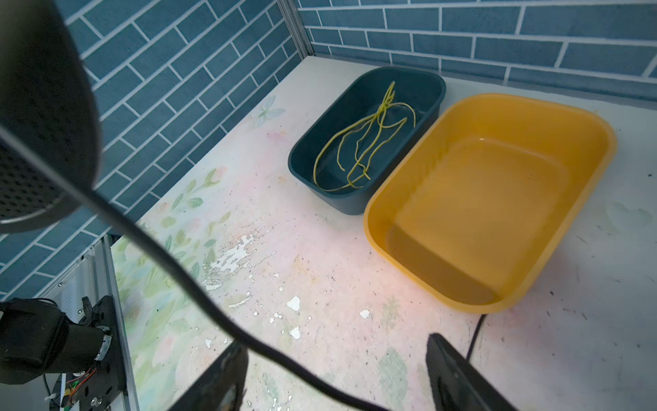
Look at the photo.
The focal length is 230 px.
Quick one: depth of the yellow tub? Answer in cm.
28.0cm.
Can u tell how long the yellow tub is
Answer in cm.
24.6cm.
